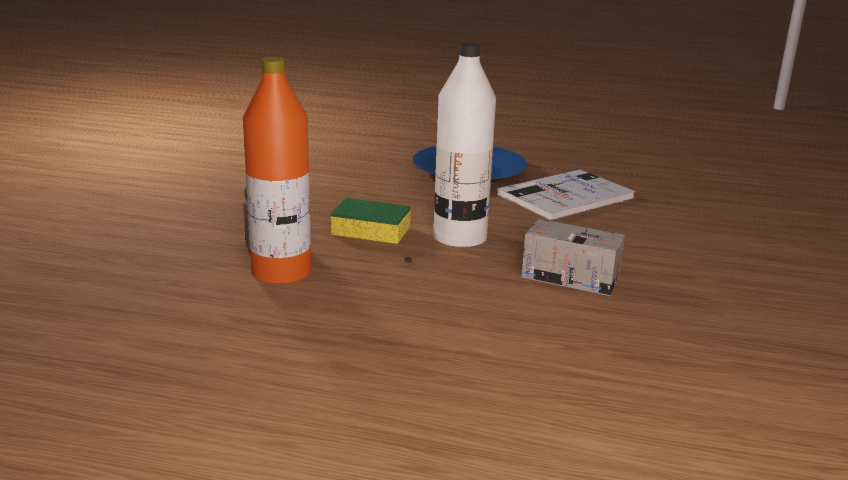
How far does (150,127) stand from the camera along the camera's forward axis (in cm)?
191.4

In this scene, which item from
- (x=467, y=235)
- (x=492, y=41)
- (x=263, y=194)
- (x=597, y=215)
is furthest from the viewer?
(x=492, y=41)

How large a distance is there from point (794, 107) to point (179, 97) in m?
1.59

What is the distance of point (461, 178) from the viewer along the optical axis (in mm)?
1323

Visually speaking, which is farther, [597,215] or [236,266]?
[597,215]

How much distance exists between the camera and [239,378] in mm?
1002

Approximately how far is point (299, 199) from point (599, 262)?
430mm

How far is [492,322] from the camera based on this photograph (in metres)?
1.14

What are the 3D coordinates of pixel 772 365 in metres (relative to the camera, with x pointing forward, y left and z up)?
(1.066, -0.432, -0.156)

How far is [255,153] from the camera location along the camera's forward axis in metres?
1.16

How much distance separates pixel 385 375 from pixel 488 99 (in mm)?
480

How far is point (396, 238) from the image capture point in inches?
53.70

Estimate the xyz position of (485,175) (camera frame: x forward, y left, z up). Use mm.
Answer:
(1336, -95, 100)

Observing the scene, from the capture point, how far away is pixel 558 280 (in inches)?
49.14

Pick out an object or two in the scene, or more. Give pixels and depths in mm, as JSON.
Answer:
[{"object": "sponge", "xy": [370, 220], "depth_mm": 1364}, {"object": "book", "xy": [565, 194], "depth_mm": 1564}]

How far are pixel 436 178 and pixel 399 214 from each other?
0.279ft

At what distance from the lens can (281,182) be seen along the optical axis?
1.17 metres

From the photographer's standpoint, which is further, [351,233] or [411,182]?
[411,182]
